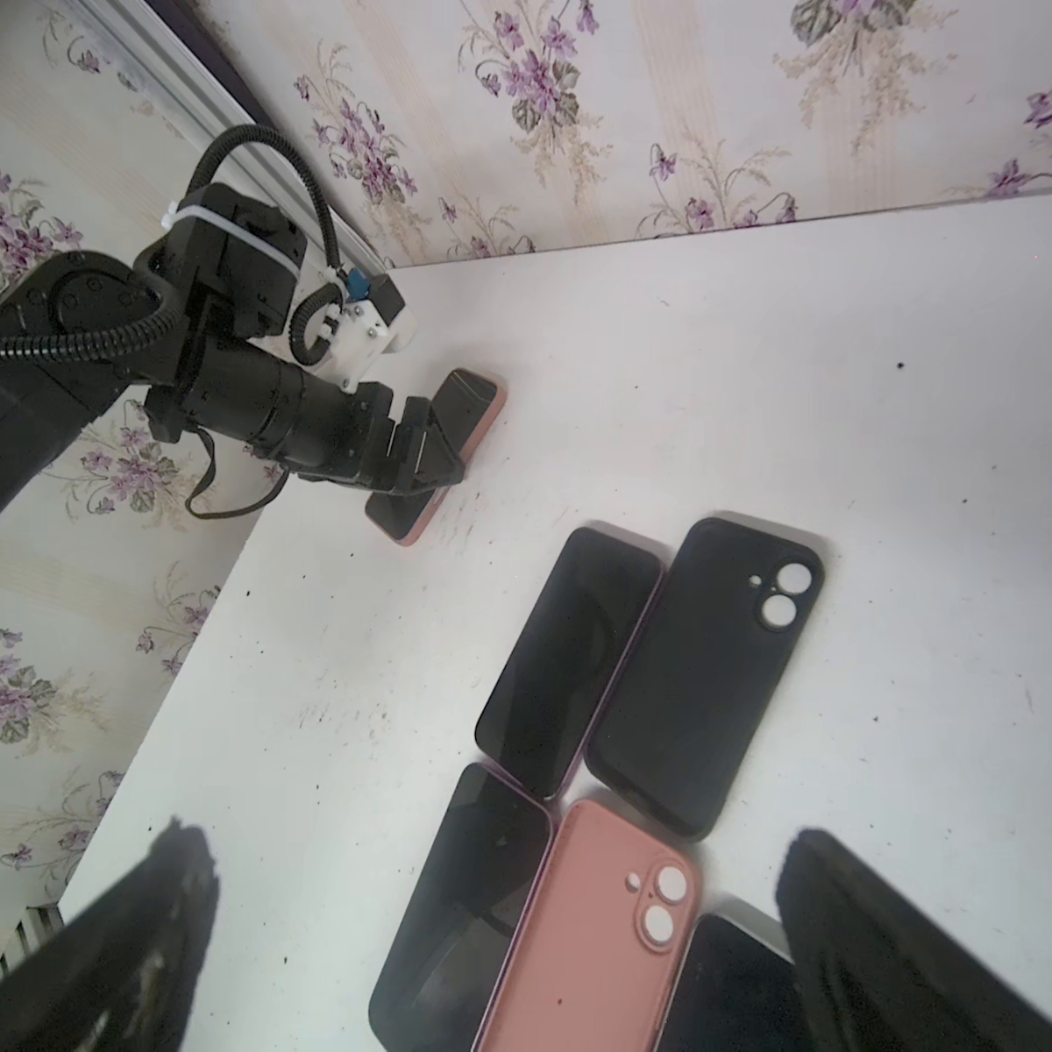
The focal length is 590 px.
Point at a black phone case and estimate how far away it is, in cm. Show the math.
Position in the image: (701, 673)
Edges: (640, 808), (765, 533)
Size in the image = √((765 - 640)² + (808 - 533)²) = 302 px
Real size ≈ 15.1 cm
Distance = focal length · real size / size in the image = 590 · 15.1 / 302 = 29.5 cm
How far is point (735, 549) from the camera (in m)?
0.327
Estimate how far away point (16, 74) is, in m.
0.488
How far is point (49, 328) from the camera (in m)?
0.267
